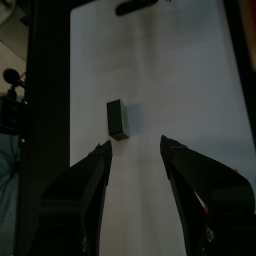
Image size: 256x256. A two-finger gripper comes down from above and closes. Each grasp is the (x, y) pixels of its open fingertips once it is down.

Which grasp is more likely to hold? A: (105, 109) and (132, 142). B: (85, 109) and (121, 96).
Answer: A

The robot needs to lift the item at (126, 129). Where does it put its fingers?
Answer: [[106, 126], [134, 119]]

